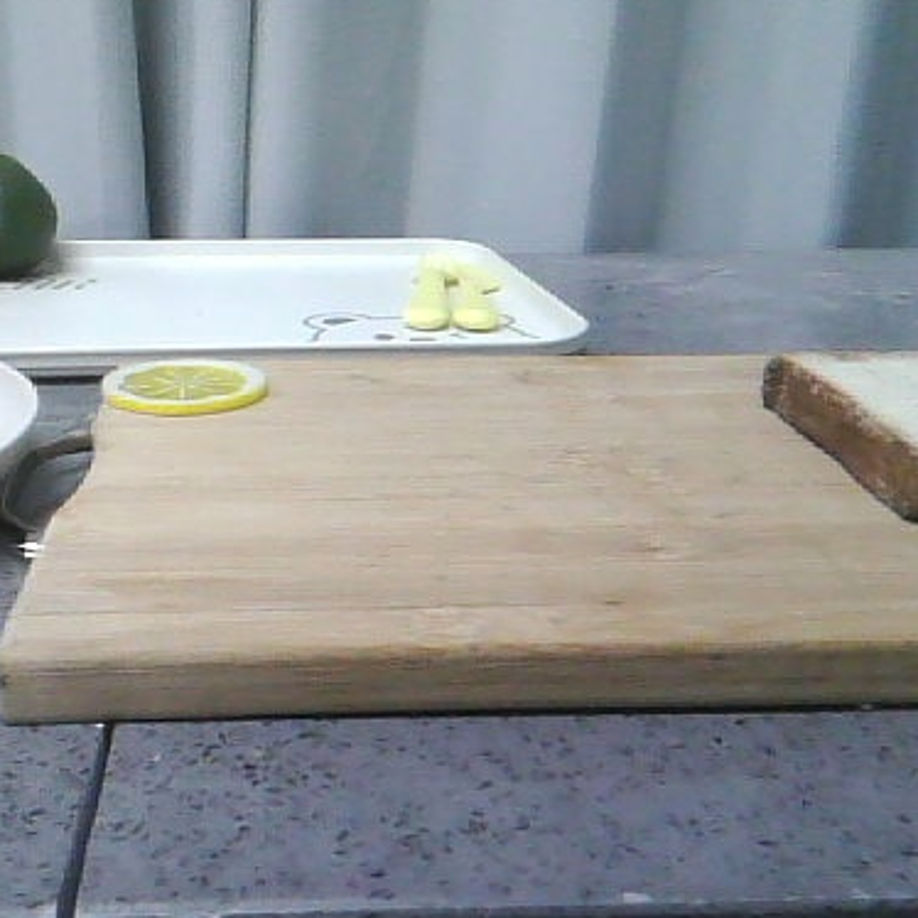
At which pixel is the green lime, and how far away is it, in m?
(6, 217), 0.650 m
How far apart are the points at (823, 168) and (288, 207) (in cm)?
35.4
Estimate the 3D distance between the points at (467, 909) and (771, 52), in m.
0.762
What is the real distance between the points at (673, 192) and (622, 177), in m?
0.065
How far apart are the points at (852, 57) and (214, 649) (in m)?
0.718
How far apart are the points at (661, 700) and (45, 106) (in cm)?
64.0
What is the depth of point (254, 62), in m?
0.752
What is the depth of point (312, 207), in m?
0.797
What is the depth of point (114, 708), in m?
0.256
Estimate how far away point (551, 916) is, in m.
0.209
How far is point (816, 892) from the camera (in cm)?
21.0
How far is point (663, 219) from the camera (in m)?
0.876
